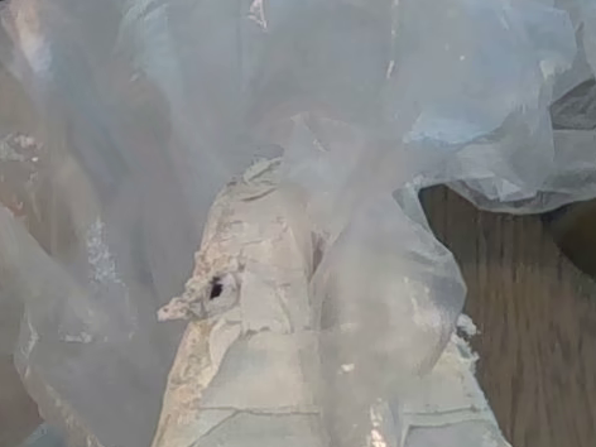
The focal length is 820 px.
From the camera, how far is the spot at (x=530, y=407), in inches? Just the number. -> 27.1
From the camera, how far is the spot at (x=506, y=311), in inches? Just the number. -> 28.1
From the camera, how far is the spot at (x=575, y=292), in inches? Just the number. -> 28.4
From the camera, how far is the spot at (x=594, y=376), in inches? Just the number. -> 27.5
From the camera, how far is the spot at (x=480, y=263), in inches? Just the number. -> 28.6
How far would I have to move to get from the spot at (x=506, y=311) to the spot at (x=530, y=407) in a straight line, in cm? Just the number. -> 8.2
